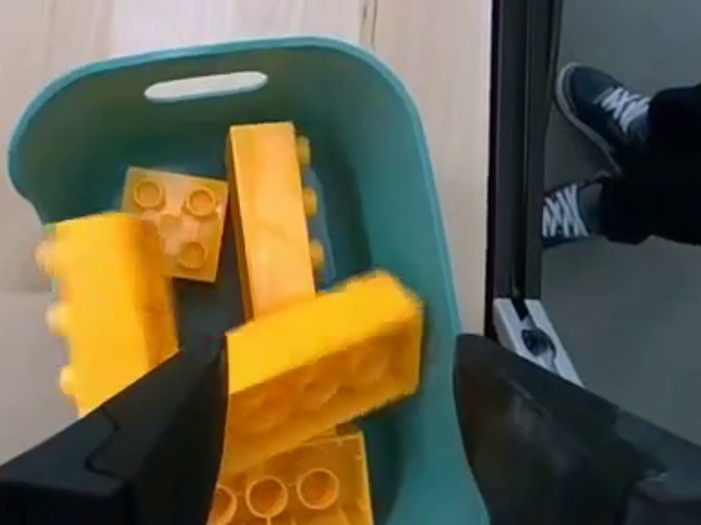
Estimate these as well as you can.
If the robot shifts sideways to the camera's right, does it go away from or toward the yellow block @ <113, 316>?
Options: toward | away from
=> away from
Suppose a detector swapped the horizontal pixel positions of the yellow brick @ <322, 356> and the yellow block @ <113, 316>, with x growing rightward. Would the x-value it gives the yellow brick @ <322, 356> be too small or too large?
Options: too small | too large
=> too small
